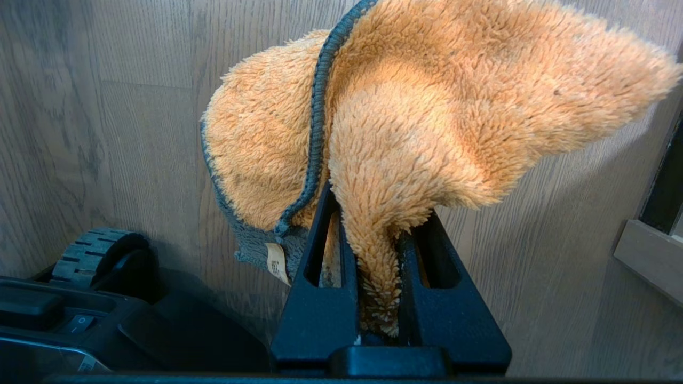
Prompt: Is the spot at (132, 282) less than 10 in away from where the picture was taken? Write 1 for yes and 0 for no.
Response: 0

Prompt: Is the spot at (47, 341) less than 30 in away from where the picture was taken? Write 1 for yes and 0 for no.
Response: 1

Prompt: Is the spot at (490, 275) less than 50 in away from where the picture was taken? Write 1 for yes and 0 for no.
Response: 1

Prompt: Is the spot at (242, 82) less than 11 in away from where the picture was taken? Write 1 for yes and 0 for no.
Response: 1

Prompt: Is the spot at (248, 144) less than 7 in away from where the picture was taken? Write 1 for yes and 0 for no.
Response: 1

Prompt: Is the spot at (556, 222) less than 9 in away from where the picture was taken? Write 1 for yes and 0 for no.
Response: 0

